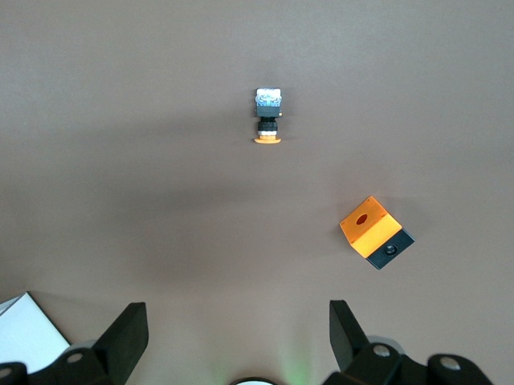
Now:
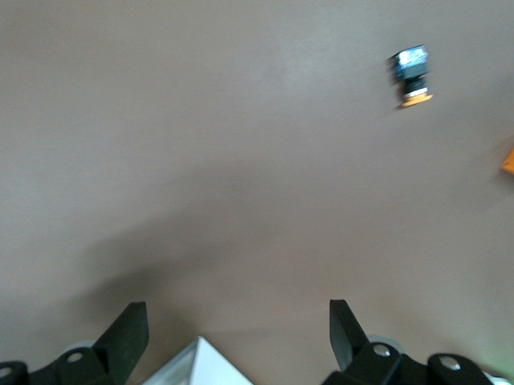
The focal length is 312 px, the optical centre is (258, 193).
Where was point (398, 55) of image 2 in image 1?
[257, 91]
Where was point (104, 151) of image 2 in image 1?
out of view
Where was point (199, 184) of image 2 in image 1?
[43, 154]
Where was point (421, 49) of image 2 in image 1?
[277, 92]
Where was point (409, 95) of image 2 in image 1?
[261, 133]
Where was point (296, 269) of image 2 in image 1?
[128, 259]
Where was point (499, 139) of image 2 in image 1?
[344, 199]
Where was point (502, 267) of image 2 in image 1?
[320, 310]
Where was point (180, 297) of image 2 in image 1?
[11, 252]
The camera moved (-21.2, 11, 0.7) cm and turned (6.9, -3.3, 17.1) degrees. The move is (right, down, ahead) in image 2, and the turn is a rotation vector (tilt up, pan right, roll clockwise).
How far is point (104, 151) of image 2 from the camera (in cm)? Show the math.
Same point in image 1: out of view, so can't triangulate
Estimated depth ~ 47.9 cm
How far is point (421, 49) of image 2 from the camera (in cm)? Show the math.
Same point in image 1: (277, 92)
Lens distortion: small
Corrected for the turn = (277, 92) rotated by (-6.9, 3.3, -17.1) degrees = (270, 128)
Parallax in x = 270 - 421 = -151 px
Pixels from centre = 270 - 258 = 12 px
Depth = (focal length * move right - pixels from centre * move ahead) / parallax = (312 * (-21.2) - 12 * 0.7) / (-151) = (-6614.4 - 8.4) / (-151) = -6622.8 / (-151) = 43.9 cm
